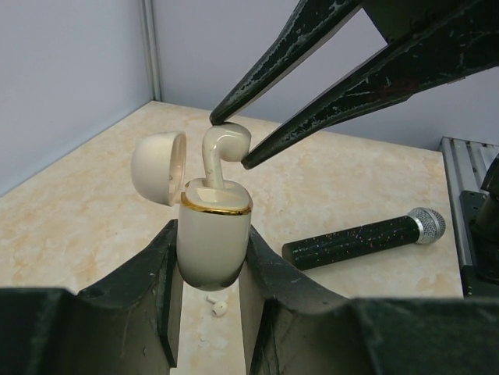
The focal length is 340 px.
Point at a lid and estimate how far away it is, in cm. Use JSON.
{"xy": [159, 152], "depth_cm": 9.4}
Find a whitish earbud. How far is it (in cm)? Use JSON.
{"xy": [225, 142], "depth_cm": 12.2}
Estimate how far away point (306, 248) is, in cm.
43.1
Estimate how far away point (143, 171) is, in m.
0.09
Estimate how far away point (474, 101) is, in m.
0.68
